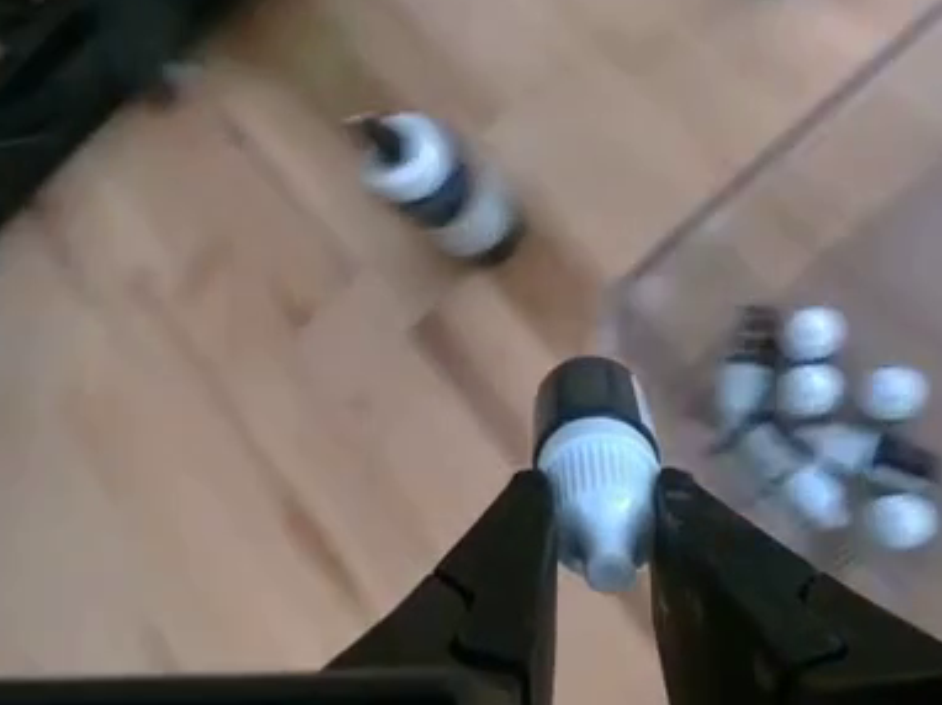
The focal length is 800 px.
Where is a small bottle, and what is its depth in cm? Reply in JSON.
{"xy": [445, 191], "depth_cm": 28.7}
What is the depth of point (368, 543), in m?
0.36
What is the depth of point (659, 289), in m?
0.34
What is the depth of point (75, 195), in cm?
44.1
